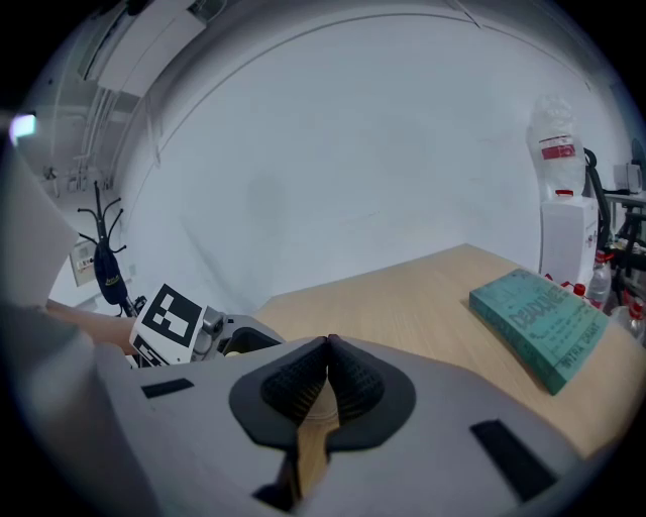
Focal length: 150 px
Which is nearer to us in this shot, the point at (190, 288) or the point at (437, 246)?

the point at (437, 246)

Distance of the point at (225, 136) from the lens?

640 mm

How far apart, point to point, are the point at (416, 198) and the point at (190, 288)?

1727 mm

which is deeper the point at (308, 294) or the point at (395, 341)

the point at (308, 294)

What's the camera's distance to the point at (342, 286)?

656 mm

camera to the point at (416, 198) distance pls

568 mm

